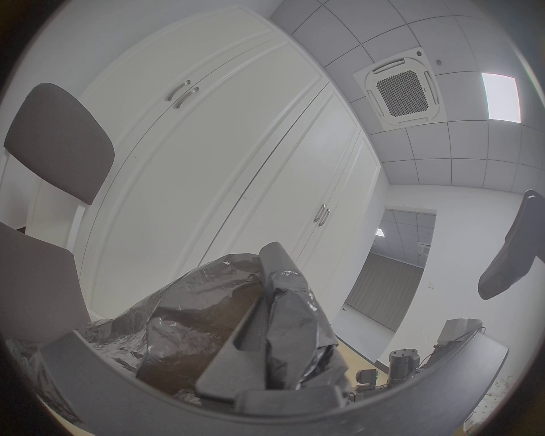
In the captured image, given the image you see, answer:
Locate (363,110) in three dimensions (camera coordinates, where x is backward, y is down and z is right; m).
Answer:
(-1.421, -1.387, 1.169)

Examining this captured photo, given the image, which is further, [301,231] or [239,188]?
[301,231]

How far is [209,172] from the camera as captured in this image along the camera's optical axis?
46.1cm

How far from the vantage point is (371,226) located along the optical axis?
212.5 cm

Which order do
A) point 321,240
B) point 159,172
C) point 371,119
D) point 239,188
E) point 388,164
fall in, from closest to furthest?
point 159,172 → point 239,188 → point 321,240 → point 371,119 → point 388,164

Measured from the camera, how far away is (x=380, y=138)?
1607 mm

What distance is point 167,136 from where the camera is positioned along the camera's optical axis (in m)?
0.37

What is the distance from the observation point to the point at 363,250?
2.12 metres

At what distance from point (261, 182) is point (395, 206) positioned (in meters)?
2.60

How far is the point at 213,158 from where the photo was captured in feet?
1.51

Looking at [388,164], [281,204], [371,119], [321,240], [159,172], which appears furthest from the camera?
[388,164]

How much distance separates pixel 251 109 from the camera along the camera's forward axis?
0.49 metres

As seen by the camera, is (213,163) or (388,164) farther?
(388,164)

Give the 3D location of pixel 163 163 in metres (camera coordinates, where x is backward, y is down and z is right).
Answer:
(-0.385, -0.177, -0.344)

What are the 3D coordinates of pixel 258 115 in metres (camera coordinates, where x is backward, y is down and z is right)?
(-0.507, -0.408, -0.053)

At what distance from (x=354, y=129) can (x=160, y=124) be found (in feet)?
3.40

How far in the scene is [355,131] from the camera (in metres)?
0.80

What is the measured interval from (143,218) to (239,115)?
492 millimetres

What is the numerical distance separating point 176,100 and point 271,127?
371mm

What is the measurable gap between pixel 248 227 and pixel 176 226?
0.842ft

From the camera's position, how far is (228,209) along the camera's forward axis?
0.51 metres

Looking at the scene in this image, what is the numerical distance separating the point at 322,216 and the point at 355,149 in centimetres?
51.8

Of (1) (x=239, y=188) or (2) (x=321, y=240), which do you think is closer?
(1) (x=239, y=188)
